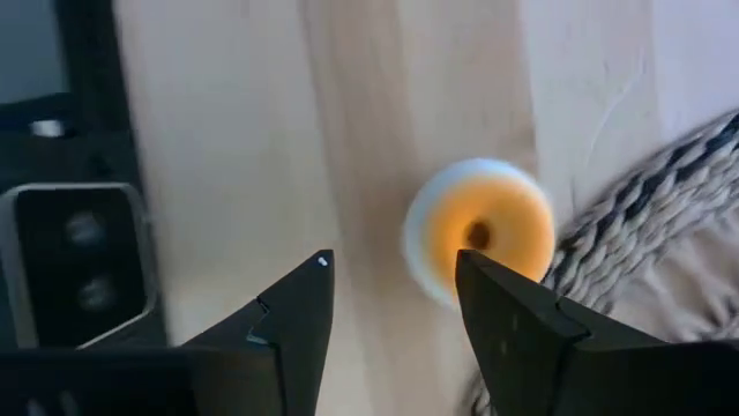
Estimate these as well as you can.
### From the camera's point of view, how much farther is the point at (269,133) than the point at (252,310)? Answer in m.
0.057m

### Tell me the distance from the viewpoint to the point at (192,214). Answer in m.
0.128m

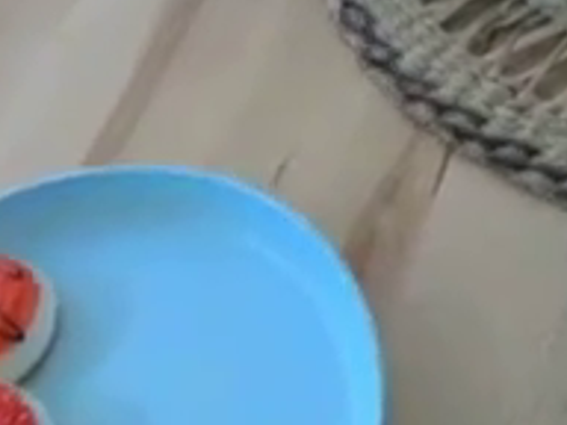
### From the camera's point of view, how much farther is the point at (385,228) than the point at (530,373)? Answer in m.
0.046m

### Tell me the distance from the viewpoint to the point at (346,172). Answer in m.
0.351m

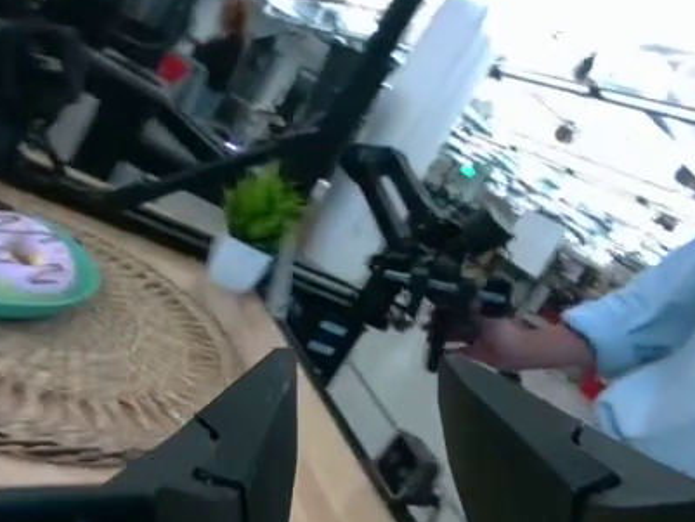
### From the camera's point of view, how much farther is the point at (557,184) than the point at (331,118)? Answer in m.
2.958m

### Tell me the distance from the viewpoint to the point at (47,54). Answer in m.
0.472m

